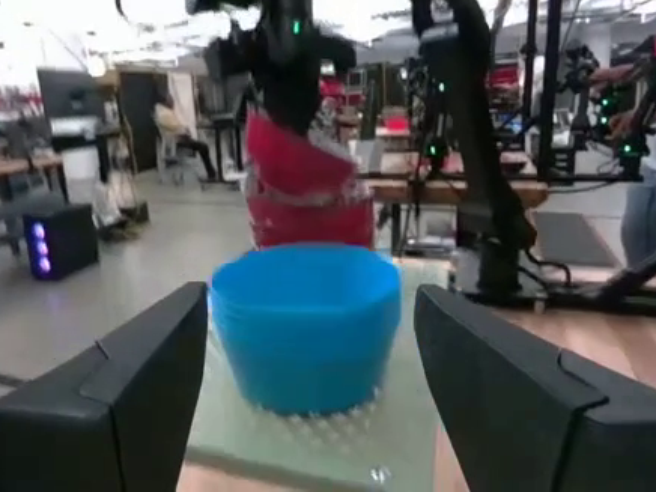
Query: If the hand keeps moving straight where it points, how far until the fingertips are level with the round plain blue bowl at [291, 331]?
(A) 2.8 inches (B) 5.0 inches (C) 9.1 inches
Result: (B)
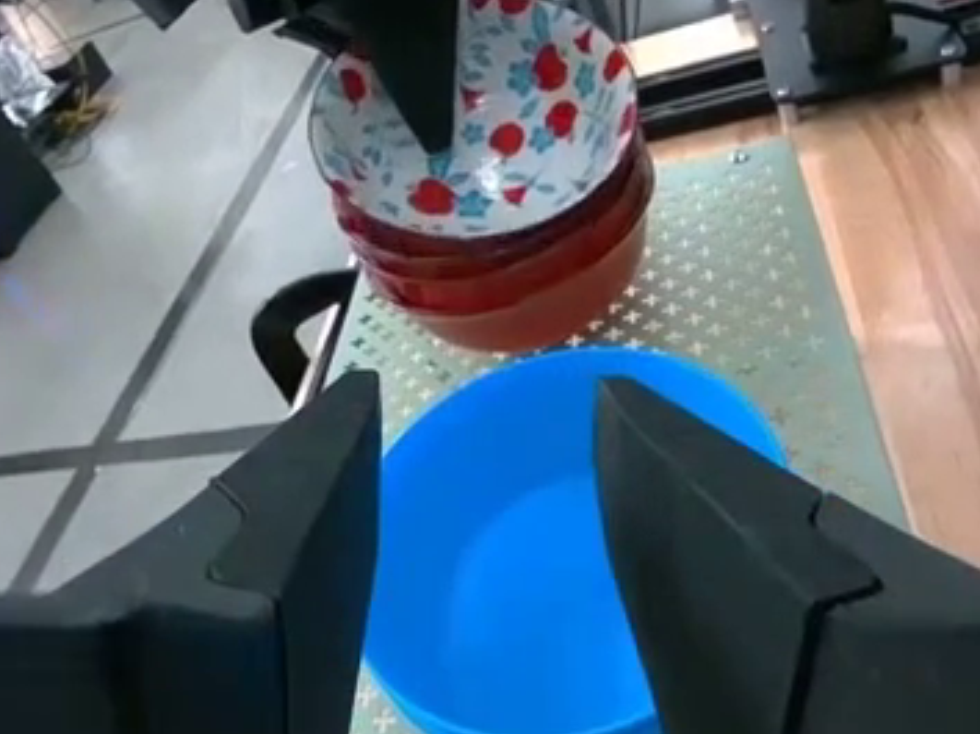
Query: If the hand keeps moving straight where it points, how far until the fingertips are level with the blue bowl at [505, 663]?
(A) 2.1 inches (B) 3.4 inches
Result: (B)
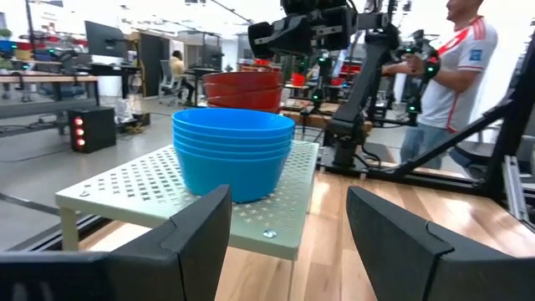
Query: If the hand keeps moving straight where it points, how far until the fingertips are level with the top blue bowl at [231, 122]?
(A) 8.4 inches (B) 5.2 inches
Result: (A)
